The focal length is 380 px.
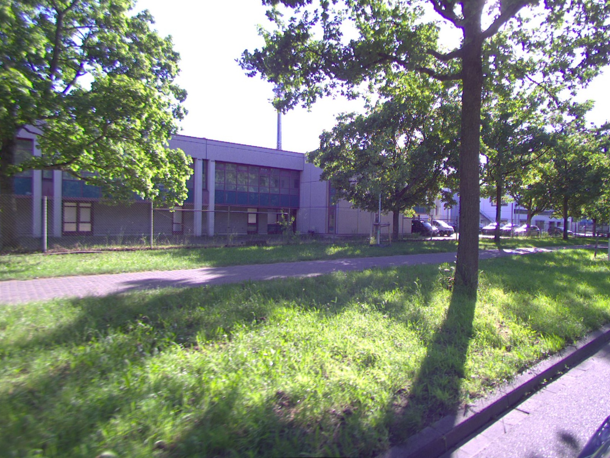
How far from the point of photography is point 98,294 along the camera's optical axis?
6.02 metres

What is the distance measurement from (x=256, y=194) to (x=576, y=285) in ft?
97.8

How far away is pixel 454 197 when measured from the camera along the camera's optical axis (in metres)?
70.8

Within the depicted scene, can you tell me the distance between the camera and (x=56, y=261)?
972 centimetres

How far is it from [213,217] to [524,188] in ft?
90.7

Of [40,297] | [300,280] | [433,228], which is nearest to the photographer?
[40,297]

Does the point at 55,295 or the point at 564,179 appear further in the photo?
the point at 564,179

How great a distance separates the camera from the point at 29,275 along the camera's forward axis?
7.71m

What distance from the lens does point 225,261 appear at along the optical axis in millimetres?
10421

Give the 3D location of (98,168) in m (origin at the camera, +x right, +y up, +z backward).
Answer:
(-6.97, 1.97, -13.04)

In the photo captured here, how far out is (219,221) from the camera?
35.9 meters

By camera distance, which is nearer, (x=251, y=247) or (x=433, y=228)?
(x=251, y=247)

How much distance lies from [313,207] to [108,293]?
30854mm

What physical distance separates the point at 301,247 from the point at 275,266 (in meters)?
5.40

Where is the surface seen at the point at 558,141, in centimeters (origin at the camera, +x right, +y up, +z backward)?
(1377, 455, -1997)

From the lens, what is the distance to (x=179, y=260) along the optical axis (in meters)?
10.4

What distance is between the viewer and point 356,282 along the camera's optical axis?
7.63 meters

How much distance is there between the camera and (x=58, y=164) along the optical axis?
11822mm

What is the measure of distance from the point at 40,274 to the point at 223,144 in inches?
1039

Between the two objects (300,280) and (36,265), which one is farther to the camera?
(36,265)

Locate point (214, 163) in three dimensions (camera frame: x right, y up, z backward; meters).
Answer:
(-7.68, 5.30, -32.35)

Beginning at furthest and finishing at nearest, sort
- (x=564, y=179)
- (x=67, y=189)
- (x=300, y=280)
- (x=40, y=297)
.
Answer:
(x=564, y=179)
(x=67, y=189)
(x=300, y=280)
(x=40, y=297)

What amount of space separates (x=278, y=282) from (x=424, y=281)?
3041 millimetres
